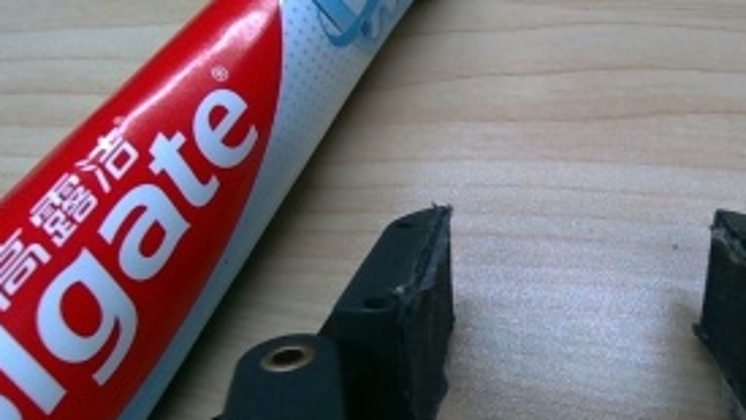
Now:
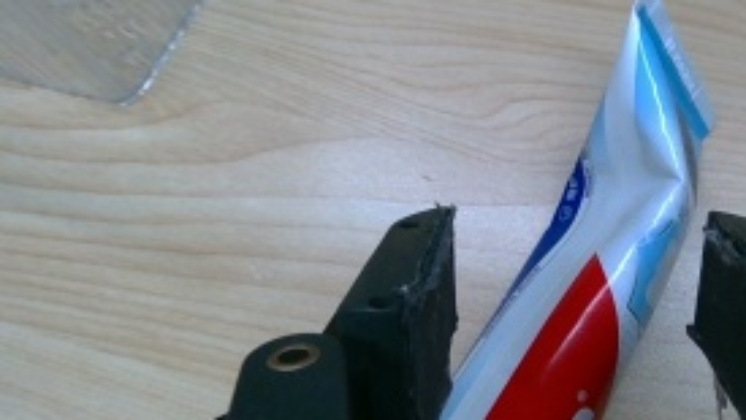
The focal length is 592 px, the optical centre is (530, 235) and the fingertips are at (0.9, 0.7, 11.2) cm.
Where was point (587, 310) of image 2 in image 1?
[243, 12]
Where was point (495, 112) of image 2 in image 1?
out of view
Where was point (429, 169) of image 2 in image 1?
out of view
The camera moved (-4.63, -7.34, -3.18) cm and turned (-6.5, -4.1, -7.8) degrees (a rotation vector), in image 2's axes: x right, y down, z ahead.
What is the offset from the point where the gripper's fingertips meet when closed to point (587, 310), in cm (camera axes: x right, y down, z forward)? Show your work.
In image 1: (243, 12)
Lens distortion: small
Corrected for the turn = (243, 12) rotated by (6.5, 4.1, 7.8) degrees = (318, -96)
Parallax in y = -96 - 310 = -406 px
Pixels from centre = -96 - 235 = -331 px
Depth = (focal length × move down - pixels from centre × move ahead) / parallax = (592 × (-7.34) - (-331) × (-3.18)) / (-406) = (-4345.28 - 1052.58) / (-406) = -5397.86 / (-406) = 13.3 cm
Right of the camera = (x - centre x) × depth / focal length = (587 - 530) × 13.3 / 592 = 1.3 cm
Down from the camera = (y - centre y) × depth / focal length = (310 - 235) × 13.3 / 592 = 1.7 cm
From the fingertips = (right, down, depth) - fingertips = (1.3, 1.7, 13.3) - (0.9, 0.7, 11.2) = (0.4, 1.0, 2.1) cm
Would the fingertips close on that exact spot? no
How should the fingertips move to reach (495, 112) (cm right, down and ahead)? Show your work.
In image 1: out of view, so can't triangulate
Depth ≈ 19.4 cm
Right of the camera = (x - centre x) × depth / focal length = (495 - 530) × 19.4 / 592 = -1.1 cm
Down from the camera = (y - centre y) × depth / focal length = (112 - 235) × 19.4 / 592 = -4.0 cm
From the fingertips = (right, down, depth) - fingertips = (-1.1, -4.0, 19.4) - (0.9, 0.7, 11.2) = (-2.0, -4.7, 8.2) cm
Would the fingertips close on that exact spot? no
